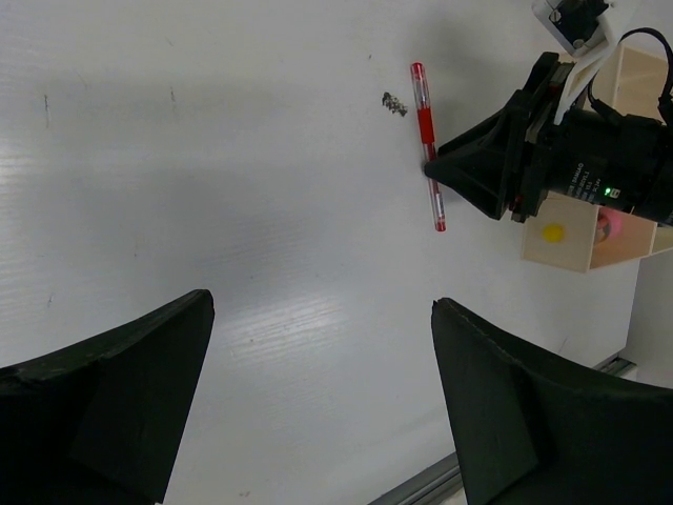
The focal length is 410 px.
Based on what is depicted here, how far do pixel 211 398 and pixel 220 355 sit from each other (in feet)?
0.11

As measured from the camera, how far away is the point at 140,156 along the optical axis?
24.0 centimetres

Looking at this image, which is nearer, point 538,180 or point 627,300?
point 538,180

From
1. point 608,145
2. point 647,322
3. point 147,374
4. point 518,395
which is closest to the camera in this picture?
point 518,395

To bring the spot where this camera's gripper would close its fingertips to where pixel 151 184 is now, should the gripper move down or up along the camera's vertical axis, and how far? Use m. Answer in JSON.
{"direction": "up", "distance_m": 0.059}

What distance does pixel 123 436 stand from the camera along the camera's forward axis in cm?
9.0

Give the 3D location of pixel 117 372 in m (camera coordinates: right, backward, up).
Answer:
(-0.047, -0.087, -0.025)

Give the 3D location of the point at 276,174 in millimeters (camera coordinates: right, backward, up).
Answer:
(-42, -290, 58)

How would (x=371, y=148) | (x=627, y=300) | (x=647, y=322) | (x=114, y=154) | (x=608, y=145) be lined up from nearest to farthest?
(x=114, y=154)
(x=608, y=145)
(x=371, y=148)
(x=627, y=300)
(x=647, y=322)

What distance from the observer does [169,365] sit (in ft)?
0.37

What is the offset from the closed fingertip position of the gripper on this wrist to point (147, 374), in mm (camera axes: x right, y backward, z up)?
(-40, 49, -12)

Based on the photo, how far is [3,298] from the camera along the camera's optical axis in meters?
0.22

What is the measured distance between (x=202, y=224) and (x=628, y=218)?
527 millimetres

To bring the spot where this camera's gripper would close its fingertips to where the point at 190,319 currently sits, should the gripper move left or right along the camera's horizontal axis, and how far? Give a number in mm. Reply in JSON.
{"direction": "left", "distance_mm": 40}

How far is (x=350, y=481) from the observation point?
1.298ft

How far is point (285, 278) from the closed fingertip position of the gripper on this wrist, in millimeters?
164

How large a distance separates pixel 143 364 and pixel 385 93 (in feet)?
0.95

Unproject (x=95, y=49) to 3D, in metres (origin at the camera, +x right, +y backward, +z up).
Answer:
(-0.129, -0.217, 0.110)

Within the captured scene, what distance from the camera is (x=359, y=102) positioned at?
31.6 cm

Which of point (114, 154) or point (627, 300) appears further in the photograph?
point (627, 300)

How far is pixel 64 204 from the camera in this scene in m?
0.22

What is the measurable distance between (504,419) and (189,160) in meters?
0.23

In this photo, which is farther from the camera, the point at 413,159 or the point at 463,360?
the point at 413,159

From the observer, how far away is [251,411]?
0.32 metres

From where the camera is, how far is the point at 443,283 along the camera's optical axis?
0.41 m

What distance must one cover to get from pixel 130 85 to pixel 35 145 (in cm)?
5.9

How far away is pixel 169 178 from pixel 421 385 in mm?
314
